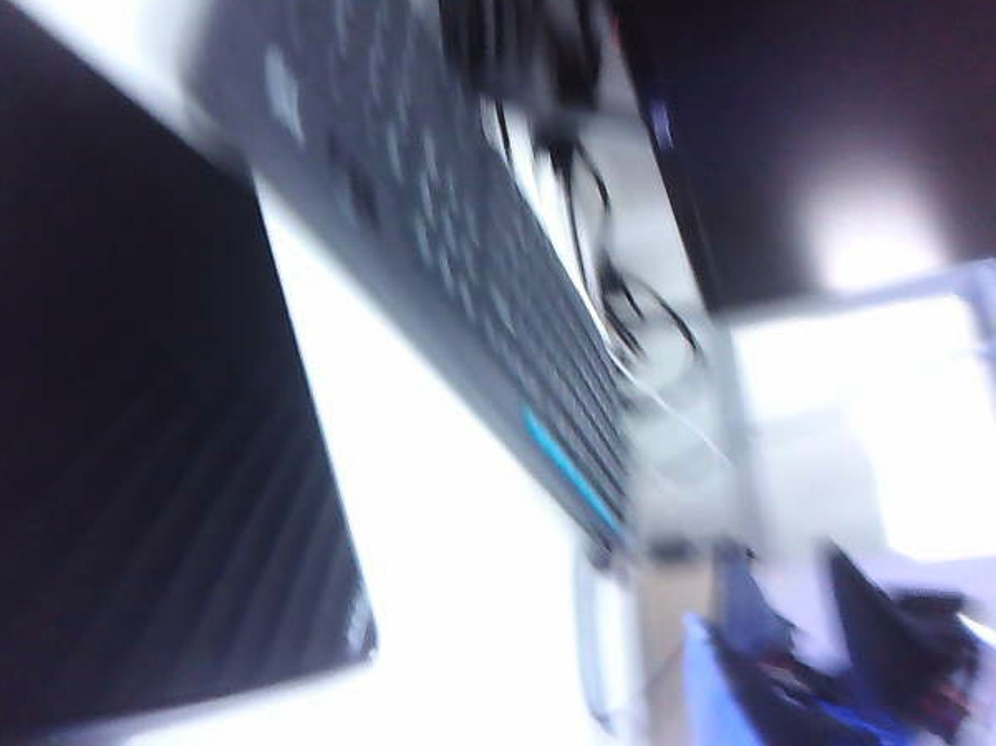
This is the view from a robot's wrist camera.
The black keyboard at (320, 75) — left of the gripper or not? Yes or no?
yes

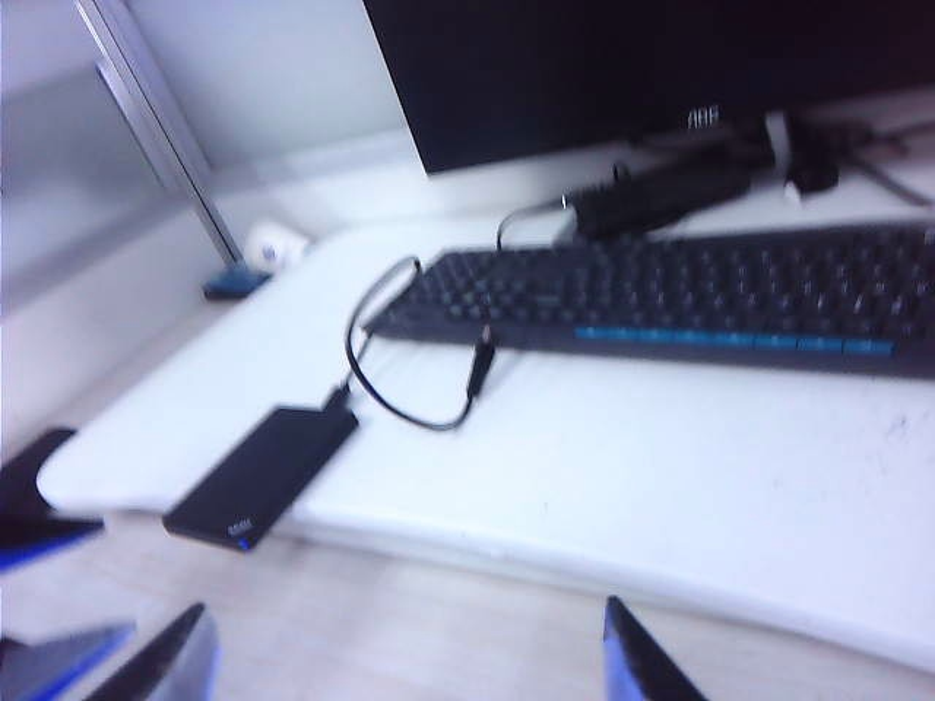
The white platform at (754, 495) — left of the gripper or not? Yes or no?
no

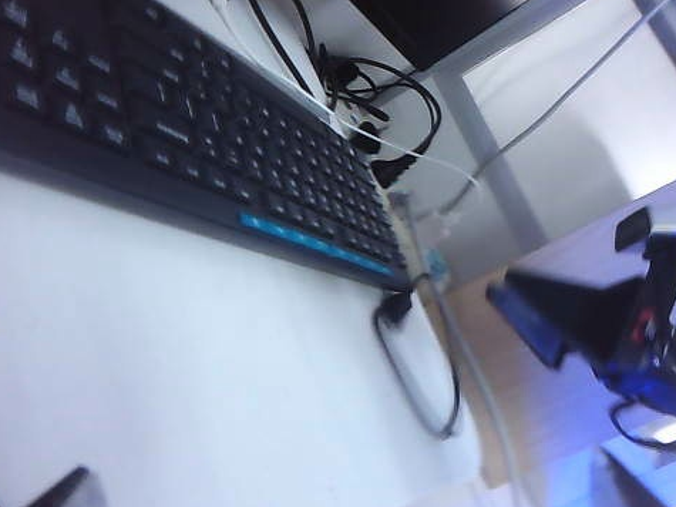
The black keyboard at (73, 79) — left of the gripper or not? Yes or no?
yes

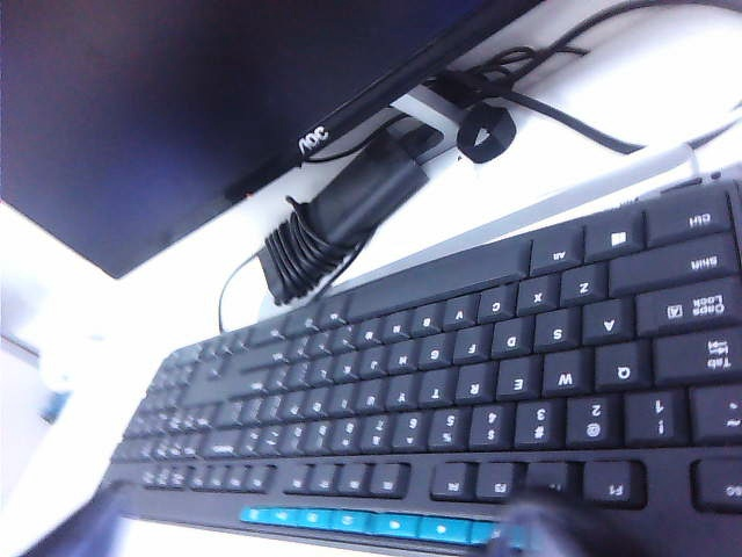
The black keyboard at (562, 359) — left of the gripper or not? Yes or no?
no

